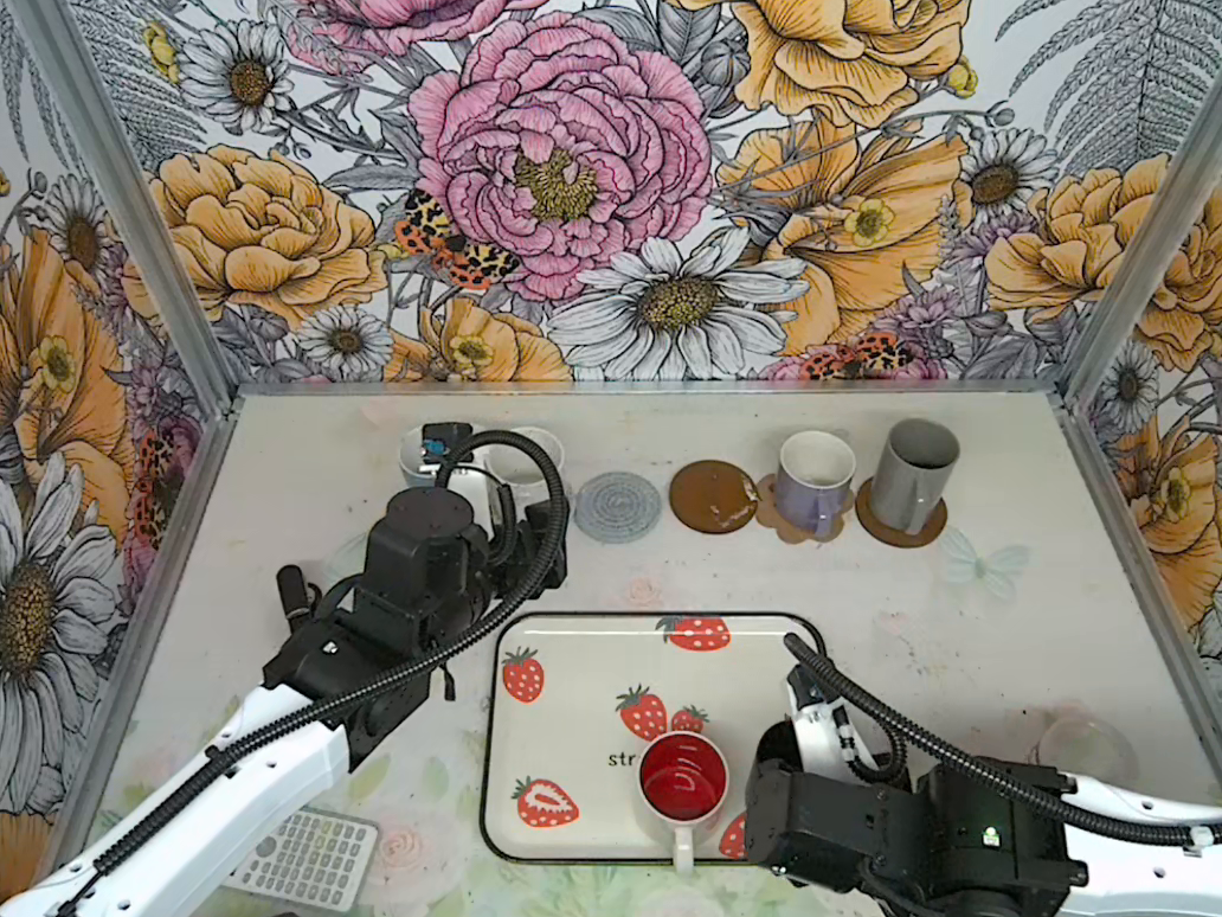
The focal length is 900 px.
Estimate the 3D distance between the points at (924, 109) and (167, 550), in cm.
103.9
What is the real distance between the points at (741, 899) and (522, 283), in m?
0.754
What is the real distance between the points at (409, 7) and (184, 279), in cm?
46.7
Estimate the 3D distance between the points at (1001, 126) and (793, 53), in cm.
25.6
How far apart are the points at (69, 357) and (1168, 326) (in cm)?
126.2
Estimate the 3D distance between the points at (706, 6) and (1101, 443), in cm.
79.4
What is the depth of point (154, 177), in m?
1.040
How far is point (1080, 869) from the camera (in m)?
0.454
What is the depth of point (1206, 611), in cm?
102.4
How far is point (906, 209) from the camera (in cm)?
108.4
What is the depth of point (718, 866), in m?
0.832
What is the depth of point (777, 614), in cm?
99.5
